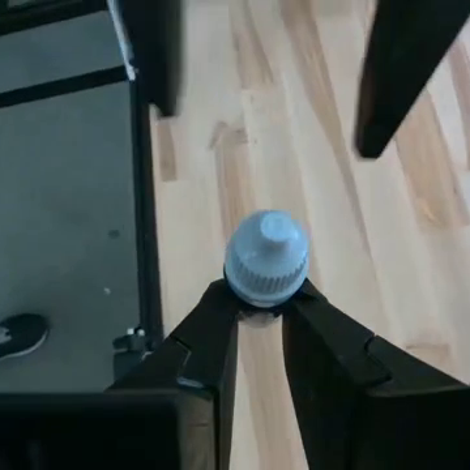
Compared to 4 centimeters, is the white cap wider? Write 1 for yes and 0 for no.
0
Work out how far the white cap is from the camera's viewpoint. Measure in centimetres. Just the number.
8
